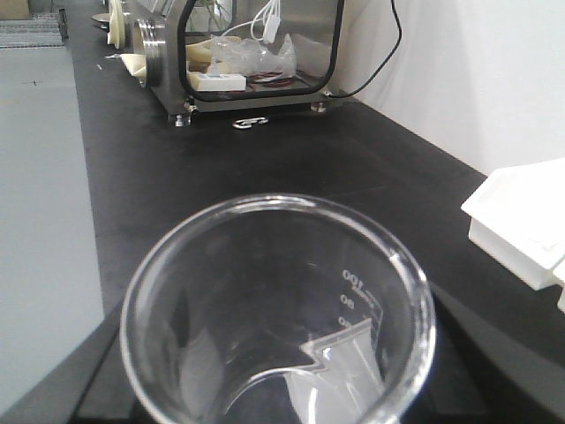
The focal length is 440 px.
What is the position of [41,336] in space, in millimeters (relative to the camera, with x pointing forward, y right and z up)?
(1249, -683, -398)

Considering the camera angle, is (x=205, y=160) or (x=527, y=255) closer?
(x=527, y=255)

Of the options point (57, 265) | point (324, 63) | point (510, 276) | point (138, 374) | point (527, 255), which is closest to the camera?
point (138, 374)

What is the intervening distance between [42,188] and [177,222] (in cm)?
132.3

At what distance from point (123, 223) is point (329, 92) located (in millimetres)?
670

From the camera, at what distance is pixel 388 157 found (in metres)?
1.007

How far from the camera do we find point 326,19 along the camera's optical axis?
105.3cm

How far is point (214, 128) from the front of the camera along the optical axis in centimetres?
104.5

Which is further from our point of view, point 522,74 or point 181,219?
point 522,74

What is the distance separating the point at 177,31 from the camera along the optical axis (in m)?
0.897

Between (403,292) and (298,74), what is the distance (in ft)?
3.708

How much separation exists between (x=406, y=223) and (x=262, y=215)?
0.694m

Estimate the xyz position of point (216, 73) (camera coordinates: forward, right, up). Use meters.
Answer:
(1.089, -0.163, 0.306)

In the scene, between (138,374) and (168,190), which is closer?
(138,374)

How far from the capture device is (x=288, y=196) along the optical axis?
11.6 cm

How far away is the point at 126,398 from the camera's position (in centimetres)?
7.6

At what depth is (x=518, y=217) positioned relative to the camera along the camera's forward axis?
0.700m

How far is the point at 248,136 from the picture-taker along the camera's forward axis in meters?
1.026

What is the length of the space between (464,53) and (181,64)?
0.592 m

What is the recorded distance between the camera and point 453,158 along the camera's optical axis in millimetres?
1007

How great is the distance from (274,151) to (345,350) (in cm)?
87.4

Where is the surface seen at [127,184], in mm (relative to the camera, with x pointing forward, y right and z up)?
(787, -277, 23)

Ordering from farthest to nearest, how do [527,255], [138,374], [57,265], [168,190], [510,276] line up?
[57,265], [168,190], [510,276], [527,255], [138,374]
